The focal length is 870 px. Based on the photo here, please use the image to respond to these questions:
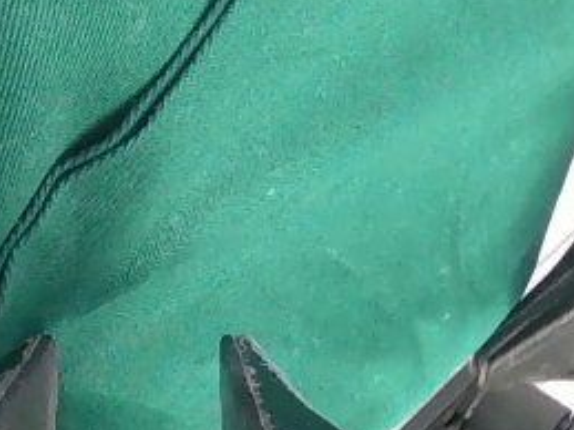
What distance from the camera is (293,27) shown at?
0.525 ft

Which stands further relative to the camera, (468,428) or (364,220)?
(468,428)

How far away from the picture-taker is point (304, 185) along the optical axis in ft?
0.608

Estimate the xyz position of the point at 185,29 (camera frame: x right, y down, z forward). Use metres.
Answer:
(-0.017, -0.030, 0.141)

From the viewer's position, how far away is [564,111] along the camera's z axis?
0.946 ft

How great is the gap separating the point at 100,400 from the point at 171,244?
32 millimetres

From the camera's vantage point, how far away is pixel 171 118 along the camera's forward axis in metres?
0.140

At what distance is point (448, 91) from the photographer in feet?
0.744

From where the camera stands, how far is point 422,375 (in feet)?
0.862

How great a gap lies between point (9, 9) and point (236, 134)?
59mm

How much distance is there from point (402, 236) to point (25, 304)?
0.405 ft

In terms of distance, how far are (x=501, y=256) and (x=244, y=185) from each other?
0.143 metres

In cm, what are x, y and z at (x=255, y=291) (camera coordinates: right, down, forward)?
(-0.7, 1.6, 18.5)

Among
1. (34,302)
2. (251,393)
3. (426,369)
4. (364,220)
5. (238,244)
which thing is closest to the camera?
(251,393)

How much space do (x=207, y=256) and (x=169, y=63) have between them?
4.3 cm

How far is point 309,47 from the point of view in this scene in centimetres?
16.7

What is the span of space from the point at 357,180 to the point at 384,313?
0.047 meters

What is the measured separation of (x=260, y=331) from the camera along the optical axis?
192mm

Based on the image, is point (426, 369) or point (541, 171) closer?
point (426, 369)

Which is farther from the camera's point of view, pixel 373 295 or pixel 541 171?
pixel 541 171

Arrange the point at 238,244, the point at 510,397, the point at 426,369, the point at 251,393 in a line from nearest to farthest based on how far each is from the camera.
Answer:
the point at 251,393 → the point at 238,244 → the point at 426,369 → the point at 510,397

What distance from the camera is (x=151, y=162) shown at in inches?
5.53

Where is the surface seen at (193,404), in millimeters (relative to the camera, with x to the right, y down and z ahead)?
(-20, 39, 179)
